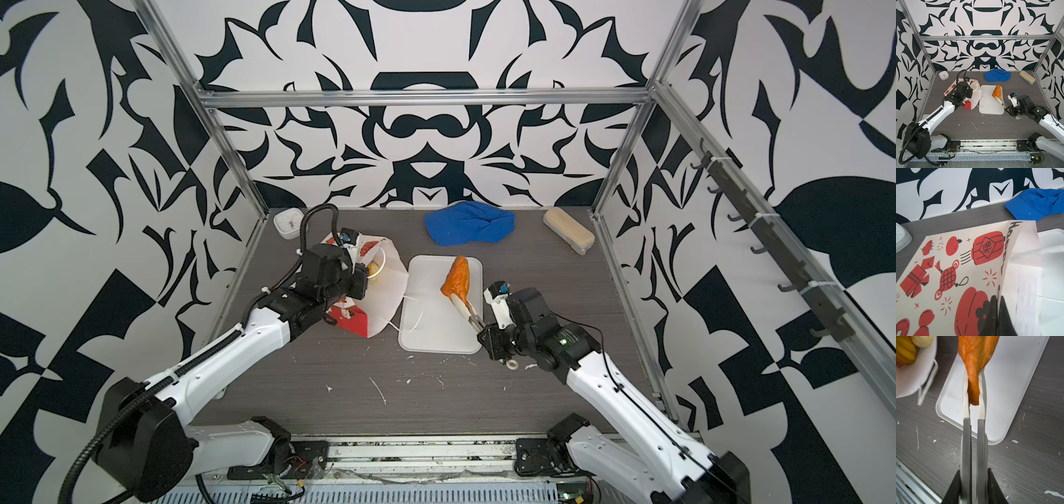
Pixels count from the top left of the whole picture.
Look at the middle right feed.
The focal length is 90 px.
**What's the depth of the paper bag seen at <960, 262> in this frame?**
18.6 centimeters

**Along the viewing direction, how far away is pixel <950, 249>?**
21.5 centimeters

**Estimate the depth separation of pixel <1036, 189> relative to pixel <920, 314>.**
19.7 centimeters

